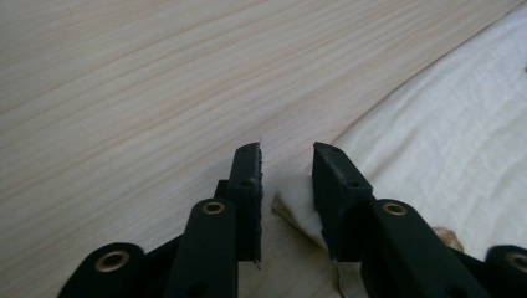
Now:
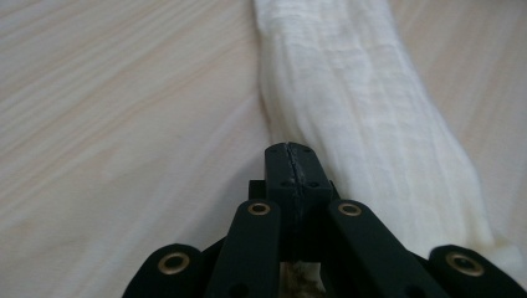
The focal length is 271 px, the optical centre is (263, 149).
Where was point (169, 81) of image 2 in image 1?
[350, 116]
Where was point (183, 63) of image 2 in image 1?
[364, 100]
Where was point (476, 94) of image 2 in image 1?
out of view
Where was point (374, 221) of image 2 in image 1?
on the gripper
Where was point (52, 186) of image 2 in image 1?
hidden
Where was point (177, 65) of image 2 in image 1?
[357, 100]
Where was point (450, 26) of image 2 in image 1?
out of view
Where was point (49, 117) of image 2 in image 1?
[236, 128]
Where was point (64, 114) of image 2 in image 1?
[250, 128]
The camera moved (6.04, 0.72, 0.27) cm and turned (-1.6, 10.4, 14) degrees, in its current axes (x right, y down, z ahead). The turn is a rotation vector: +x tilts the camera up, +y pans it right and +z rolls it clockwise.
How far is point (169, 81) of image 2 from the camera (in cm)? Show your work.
In image 1: (350, 116)
Lens distortion: small
With the camera's turn undone = (350, 116) rotated by (1.6, -10.4, -14) degrees = (288, 96)
Disparity in x = 288 - 169 = 119 px
Pixels from centre = 288 - 263 = 25 px
Depth = (focal length * move right - pixels from centre * move ahead) / disparity = (271 * 6.04 - 25 * 0.27) / 119 = (1636.84 - 6.75) / 119 = 1630.09 / 119 = 13.7 cm
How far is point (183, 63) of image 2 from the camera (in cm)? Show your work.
In image 1: (364, 100)
Lens distortion: small
With the camera's turn undone = (364, 100) rotated by (1.6, -10.4, -14) degrees = (297, 78)
Disparity in x = 297 - 183 = 114 px
Pixels from centre = 297 - 263 = 34 px
Depth = (focal length * move right - pixels from centre * move ahead) / disparity = (271 * 6.04 - 34 * 0.27) / 114 = (1636.84 - 9.18) / 114 = 1627.66 / 114 = 14.3 cm
